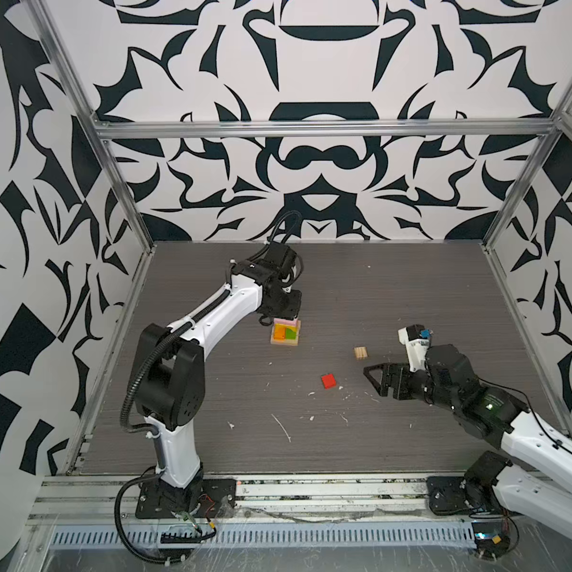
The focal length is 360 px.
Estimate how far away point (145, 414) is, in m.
0.53
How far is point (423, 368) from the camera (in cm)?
73.2
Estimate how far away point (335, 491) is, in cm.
76.6
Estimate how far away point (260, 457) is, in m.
0.81
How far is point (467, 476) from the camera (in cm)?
68.4
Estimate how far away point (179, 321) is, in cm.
53.0
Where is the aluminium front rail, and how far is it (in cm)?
(290, 512), 74.5 cm
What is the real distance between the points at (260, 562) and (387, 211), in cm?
98.1
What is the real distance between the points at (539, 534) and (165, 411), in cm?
76.1
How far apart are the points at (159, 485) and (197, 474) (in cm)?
7.0
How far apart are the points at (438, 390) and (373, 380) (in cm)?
13.4
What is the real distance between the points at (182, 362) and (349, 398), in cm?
53.1
